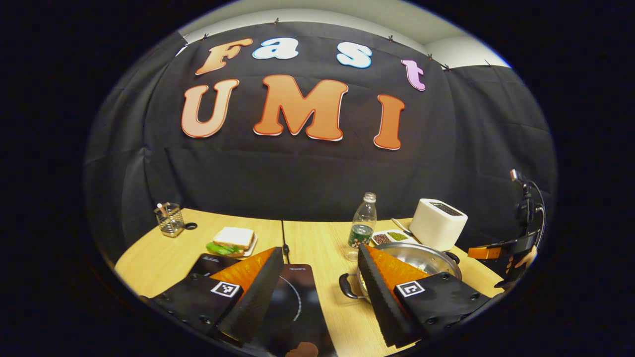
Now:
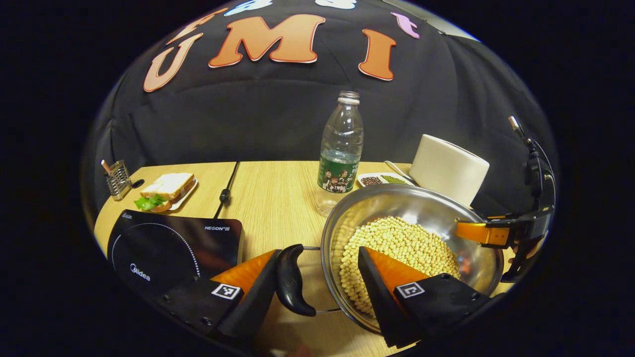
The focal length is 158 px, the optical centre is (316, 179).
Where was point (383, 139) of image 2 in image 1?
[391, 198]
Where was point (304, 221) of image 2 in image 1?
[340, 265]
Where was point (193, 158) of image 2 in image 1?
[235, 209]
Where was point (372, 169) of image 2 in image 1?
[382, 227]
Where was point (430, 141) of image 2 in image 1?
[424, 204]
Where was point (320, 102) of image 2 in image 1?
[344, 175]
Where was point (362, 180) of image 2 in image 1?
[374, 237]
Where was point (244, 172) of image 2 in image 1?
[289, 229]
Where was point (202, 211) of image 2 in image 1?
hidden
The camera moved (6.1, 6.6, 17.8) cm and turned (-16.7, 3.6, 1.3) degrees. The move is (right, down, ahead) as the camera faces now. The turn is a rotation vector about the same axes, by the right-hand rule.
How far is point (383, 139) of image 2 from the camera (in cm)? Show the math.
In image 1: (391, 198)
Lens distortion: too large to triangulate
Depth by eye ~ 58.2 cm
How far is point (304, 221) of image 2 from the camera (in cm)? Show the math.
In image 1: (340, 265)
Lens distortion: too large to triangulate
Depth by eye ~ 25.8 cm
